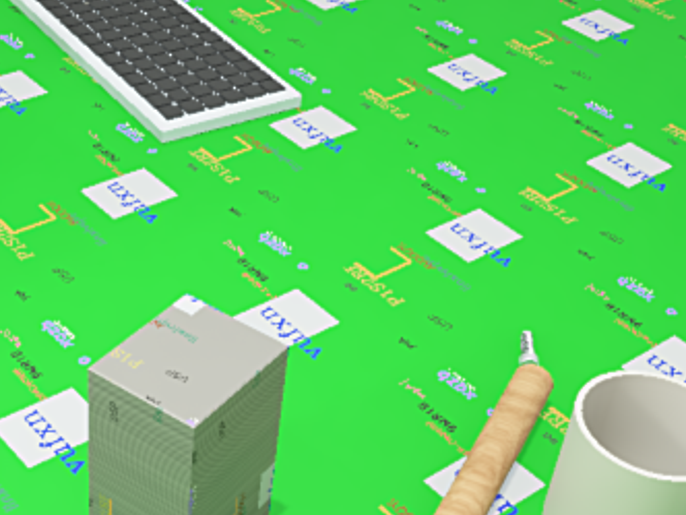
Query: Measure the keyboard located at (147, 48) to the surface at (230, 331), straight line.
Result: 518 mm.
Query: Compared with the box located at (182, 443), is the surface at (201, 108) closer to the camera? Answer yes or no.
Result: No.
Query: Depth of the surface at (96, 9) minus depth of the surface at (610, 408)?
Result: 415 mm.
